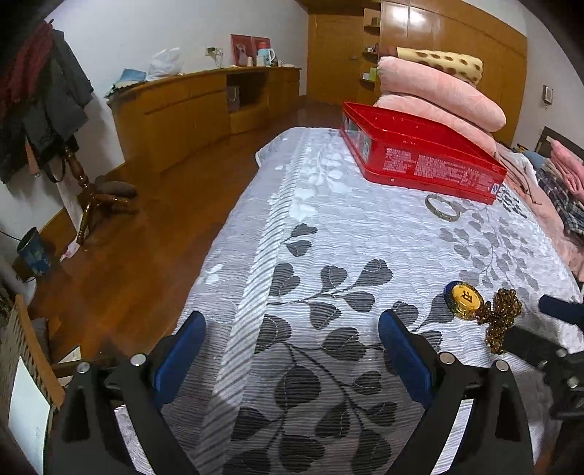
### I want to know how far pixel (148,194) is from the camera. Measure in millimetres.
Close to 1185 mm.

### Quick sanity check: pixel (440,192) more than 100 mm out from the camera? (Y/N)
Y

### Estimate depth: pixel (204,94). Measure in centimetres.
121.7 cm from the camera.

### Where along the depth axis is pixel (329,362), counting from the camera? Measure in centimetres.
The depth is 10.9 cm.

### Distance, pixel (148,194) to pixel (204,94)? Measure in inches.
About 31.5 in.

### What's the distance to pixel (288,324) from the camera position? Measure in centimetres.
About 12.5 cm from the camera.

